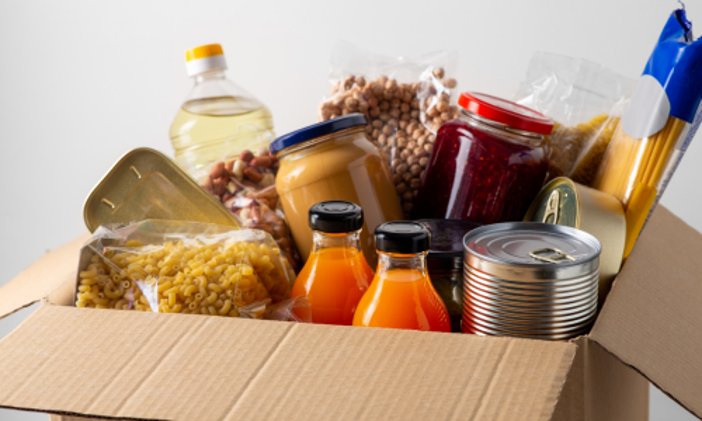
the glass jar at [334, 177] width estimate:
8.9 centimeters
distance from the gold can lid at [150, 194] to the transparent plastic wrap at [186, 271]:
11.1 centimeters
